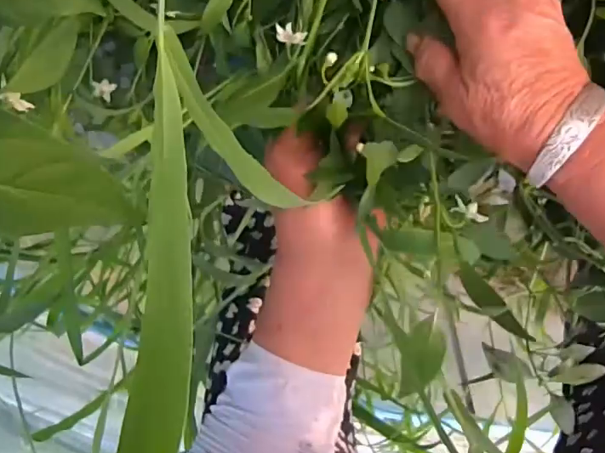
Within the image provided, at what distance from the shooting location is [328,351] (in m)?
0.317

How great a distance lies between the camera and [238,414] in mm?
309

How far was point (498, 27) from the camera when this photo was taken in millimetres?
216

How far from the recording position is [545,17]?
0.704 feet

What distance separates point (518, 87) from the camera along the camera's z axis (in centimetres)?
21.8

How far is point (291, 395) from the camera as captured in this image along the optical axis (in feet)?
0.989

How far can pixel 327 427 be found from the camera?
1.032ft

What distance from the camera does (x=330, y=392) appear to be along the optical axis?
0.308 metres

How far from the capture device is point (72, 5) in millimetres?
167
